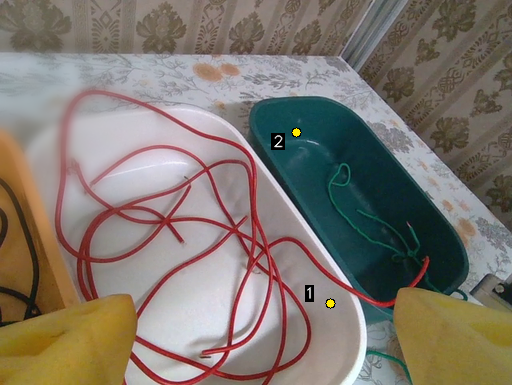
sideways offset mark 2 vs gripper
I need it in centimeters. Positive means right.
+4.4
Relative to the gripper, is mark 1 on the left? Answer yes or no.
No
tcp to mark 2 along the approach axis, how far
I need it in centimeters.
31.8
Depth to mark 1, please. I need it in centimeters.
23.5
